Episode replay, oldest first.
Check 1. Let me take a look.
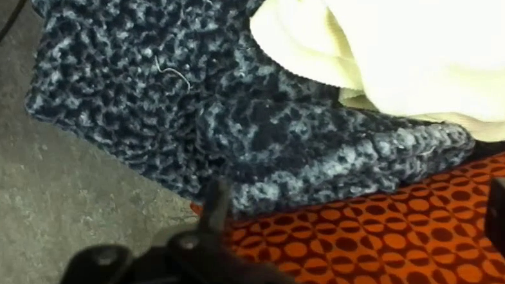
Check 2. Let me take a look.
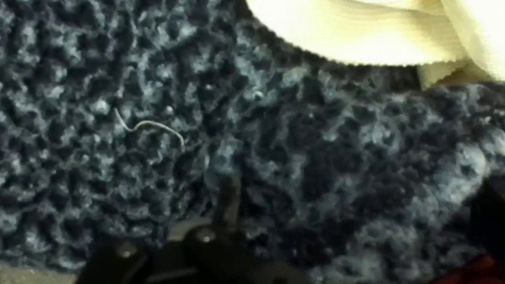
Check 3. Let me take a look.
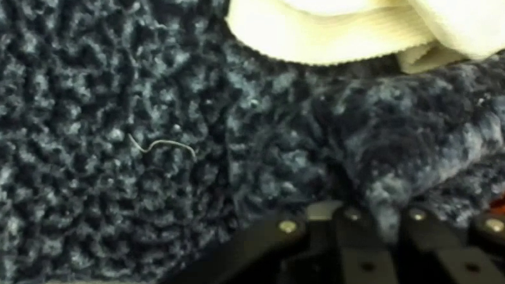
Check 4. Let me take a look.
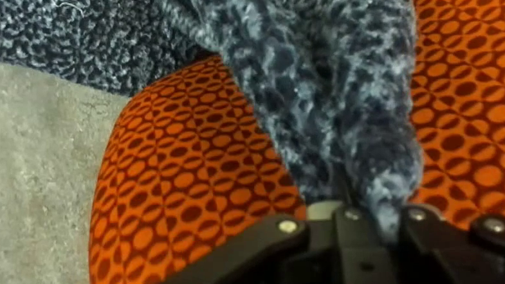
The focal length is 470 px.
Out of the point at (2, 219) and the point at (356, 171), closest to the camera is the point at (356, 171).
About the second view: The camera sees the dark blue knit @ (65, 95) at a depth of 18.6 cm.
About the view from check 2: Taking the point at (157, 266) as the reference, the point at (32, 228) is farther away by 8.6 cm.
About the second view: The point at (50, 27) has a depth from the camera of 18.3 cm.
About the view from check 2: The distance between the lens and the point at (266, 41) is 17.2 cm.
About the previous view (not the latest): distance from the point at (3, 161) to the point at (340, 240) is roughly 13.9 cm
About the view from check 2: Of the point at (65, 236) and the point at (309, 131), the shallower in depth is the point at (309, 131).
